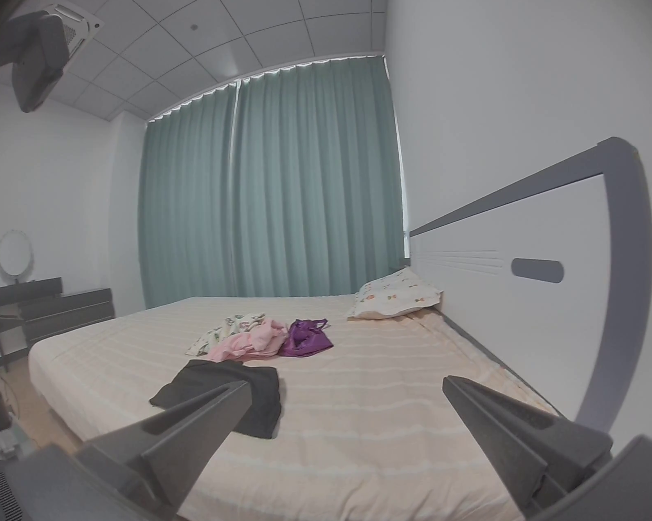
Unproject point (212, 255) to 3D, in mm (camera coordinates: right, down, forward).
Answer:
(-1242, -71, 2178)

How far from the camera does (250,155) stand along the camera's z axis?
6.780 feet

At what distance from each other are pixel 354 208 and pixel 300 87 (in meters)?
1.504

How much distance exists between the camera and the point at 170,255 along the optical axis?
2287 millimetres

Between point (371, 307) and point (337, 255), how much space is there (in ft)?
3.487

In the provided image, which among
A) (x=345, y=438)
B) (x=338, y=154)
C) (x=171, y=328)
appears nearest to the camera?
(x=345, y=438)

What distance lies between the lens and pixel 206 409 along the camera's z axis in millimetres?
60

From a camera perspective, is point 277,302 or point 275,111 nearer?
point 277,302

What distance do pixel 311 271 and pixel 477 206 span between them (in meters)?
1.611

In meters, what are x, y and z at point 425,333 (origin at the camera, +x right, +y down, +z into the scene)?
(0.375, 0.273, 0.722)

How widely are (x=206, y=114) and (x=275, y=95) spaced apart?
0.916 m

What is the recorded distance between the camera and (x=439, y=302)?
0.861 m

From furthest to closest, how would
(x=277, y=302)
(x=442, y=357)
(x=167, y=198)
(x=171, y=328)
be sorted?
(x=167, y=198), (x=277, y=302), (x=171, y=328), (x=442, y=357)

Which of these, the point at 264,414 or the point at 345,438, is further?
the point at 264,414

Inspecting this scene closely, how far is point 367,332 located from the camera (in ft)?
2.578

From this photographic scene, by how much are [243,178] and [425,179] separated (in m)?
1.767

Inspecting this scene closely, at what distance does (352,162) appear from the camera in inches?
75.00

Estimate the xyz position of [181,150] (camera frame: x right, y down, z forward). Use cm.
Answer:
(-181.1, -139.6, 222.5)

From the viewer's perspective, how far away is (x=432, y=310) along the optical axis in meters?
0.892

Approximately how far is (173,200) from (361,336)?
269.9cm

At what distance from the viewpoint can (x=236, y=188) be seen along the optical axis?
2.123 metres

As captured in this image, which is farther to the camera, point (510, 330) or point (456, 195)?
point (456, 195)

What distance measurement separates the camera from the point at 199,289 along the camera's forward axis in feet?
7.313
